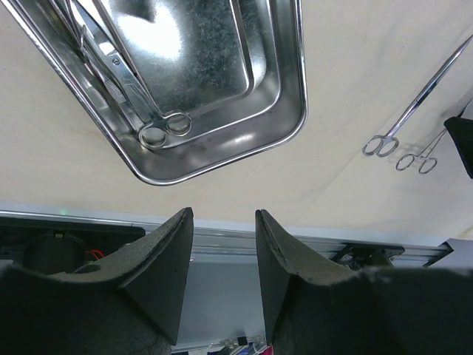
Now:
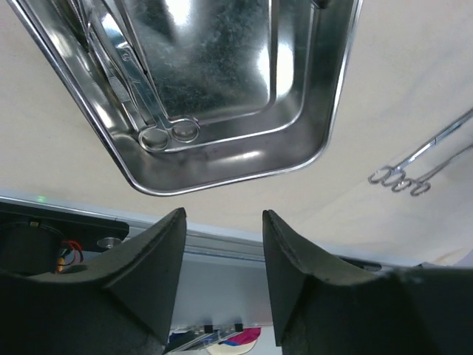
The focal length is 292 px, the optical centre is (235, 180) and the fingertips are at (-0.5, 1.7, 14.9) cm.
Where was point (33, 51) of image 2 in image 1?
[40, 67]
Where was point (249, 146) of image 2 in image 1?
[240, 131]
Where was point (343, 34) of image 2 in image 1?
[294, 12]
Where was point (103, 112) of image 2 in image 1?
[105, 116]
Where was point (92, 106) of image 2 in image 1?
[96, 108]
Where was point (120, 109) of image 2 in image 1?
[119, 112]
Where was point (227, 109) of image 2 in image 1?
[213, 99]
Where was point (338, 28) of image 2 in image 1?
[289, 7]
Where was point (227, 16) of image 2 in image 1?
[195, 13]
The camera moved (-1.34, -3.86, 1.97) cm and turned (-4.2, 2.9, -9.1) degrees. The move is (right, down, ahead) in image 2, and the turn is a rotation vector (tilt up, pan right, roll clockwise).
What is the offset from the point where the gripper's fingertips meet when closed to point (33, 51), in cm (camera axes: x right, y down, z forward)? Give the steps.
Same point in image 1: (40, 67)
Lens distortion: small
Without the rotation = (40, 67) rotated by (4.2, -2.9, 9.1) degrees = (34, 4)
Shift in y = 4 - 51 = -47 px
Pixels from centre = 4 - 180 = -176 px
Depth = (focal length * move down - pixels from centre * move ahead) / shift = (292 * (-3.86) - (-176) * 1.97) / (-47) = (-1127.12 - (-346.72)) / (-47) = -780.4 / (-47) = 16.6 cm
Right of the camera ~ -11.6 cm
Down from the camera ~ -7.5 cm
Offset = (right, down, depth) - fingertips = (-11.6, -7.5, 16.6) - (-0.5, 1.7, 14.9) = (-11.1, -9.2, 1.7) cm
Between the fingers? no
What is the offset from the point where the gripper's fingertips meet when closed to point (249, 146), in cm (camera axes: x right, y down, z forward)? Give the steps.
Same point in image 1: (240, 131)
Lens distortion: small
Without the rotation = (240, 131) rotated by (4.2, -2.9, 9.1) degrees = (235, 109)
Shift in y = 109 - 146 = -37 px
Pixels from centre = 109 - 180 = -71 px
Depth = (focal length * move down - pixels from centre * move ahead) / shift = (292 * (-3.86) - (-71) * 1.97) / (-37) = (-1127.12 - (-139.87)) / (-37) = -987.25 / (-37) = 26.7 cm
Right of the camera = (x - centre x) * depth / focal length = (249 - 235) * 26.7 / 292 = 1.3 cm
Down from the camera = (y - centre y) * depth / focal length = (146 - 180) * 26.7 / 292 = -3.1 cm
Offset = (right, down, depth) - fingertips = (1.3, -3.1, 26.7) - (-0.5, 1.7, 14.9) = (1.8, -4.8, 11.8) cm
Between the fingers? no
